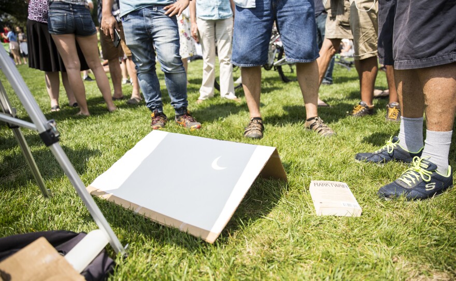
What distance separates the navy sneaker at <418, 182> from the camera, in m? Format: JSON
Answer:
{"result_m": 1.25}
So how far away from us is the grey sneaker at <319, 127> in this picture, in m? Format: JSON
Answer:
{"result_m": 1.93}
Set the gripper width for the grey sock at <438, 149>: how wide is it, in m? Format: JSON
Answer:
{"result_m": 0.10}
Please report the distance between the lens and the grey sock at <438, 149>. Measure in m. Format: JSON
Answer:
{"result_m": 1.26}
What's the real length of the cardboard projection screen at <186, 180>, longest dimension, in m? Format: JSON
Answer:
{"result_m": 0.71}
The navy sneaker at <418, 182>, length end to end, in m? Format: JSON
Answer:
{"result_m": 0.28}
